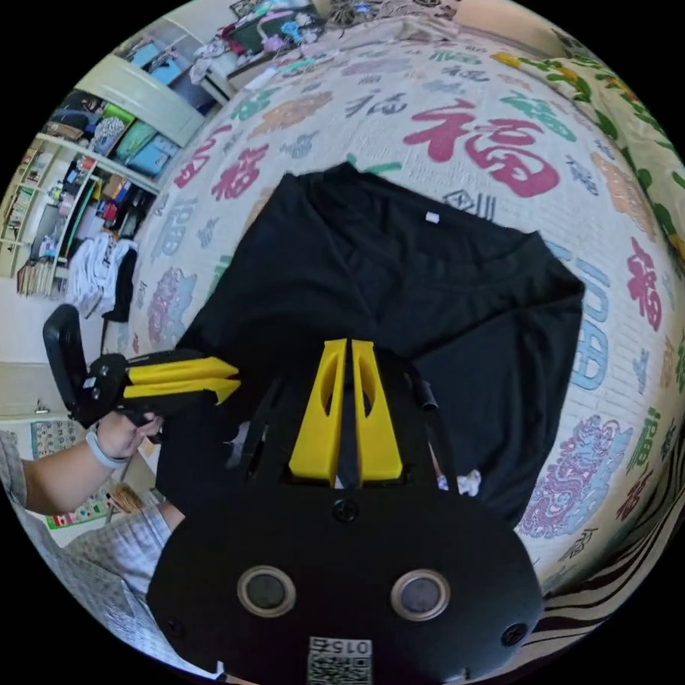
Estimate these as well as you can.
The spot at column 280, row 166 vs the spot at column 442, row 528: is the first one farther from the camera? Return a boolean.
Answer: true
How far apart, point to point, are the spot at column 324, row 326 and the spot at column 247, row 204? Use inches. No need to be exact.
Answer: about 9 inches
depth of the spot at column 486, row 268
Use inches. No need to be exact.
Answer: about 6 inches
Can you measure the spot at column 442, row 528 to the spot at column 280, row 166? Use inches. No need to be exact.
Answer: about 16 inches
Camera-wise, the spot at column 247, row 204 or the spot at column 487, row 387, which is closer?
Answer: the spot at column 487, row 387
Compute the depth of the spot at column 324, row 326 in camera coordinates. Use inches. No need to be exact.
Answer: about 8 inches
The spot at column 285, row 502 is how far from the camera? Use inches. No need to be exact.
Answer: about 2 inches
